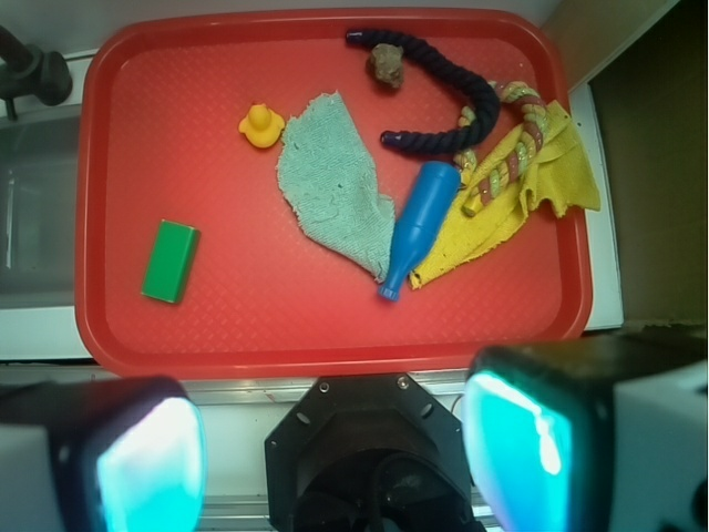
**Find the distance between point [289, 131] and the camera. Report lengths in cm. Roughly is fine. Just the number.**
30

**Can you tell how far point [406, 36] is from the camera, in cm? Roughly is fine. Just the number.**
29

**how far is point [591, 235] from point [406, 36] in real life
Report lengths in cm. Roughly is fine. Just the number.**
23

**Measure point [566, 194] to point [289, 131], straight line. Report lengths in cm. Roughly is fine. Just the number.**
23

